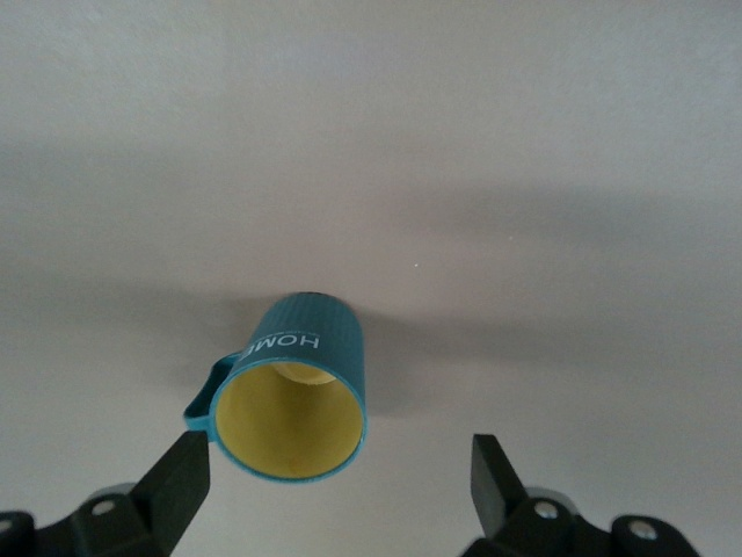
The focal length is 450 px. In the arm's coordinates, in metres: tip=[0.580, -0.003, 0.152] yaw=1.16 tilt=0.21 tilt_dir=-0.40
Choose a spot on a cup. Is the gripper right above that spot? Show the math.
Cup: pixel (304, 389)
Going straight down, the gripper lands at: (355, 294)
Offset right in the picture ≈ -0.039 m
Offset up in the picture ≈ -0.073 m
Picture right, in the arm's axes = (cos(yaw), sin(yaw)) = (cos(1.16), sin(1.16)) = (0.399, 0.917)
Picture up, in the arm's axes = (-sin(yaw), cos(yaw)) = (-0.917, 0.399)
Move = offset right × picture right + offset up × picture up = -0.039 × (0.399, 0.917) + (-0.073) × (-0.917, 0.399) = (0.051, -0.065) m
Goal = tip + move = (0.580, -0.003) + (0.051, -0.065) = (0.631, -0.068) m
Length of the move = √(0.051² + (-0.065)²) = 0.083 m
Lined up (within 0.02 m)? 0.083 ≥ 0.02, so no
